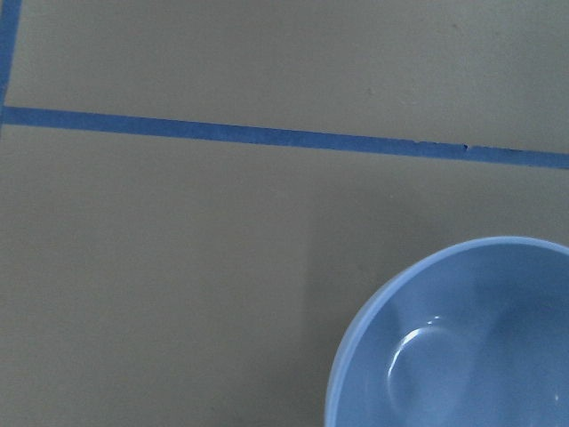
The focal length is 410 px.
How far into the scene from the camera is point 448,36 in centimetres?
25.0

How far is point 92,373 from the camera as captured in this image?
208 millimetres

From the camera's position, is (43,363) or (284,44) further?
(284,44)

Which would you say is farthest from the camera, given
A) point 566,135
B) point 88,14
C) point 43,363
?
point 566,135

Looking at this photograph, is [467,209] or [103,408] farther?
[467,209]

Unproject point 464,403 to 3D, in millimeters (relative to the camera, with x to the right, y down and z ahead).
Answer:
(94, 98, 215)

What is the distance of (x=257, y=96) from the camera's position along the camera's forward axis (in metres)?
0.233

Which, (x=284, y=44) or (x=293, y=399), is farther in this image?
(x=284, y=44)

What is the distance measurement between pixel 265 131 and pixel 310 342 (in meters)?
0.118

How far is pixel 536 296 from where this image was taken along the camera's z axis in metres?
0.205

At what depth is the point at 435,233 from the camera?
0.771 ft

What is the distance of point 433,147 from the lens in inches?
9.47

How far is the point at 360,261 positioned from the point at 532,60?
0.167m

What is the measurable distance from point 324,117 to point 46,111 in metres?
0.150

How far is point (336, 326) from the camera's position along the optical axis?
22.4 cm

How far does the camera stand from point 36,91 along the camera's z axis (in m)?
0.220

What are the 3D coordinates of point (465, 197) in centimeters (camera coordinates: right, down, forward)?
(10.5, -1.1, 23.9)

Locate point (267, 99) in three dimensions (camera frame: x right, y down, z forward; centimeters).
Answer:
(-1.0, -6.6, 23.3)

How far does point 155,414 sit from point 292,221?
0.122m

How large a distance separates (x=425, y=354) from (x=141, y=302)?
15.0 centimetres

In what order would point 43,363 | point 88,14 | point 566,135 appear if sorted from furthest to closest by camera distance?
point 566,135, point 88,14, point 43,363

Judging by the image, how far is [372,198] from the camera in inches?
9.19

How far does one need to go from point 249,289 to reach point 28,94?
157 millimetres
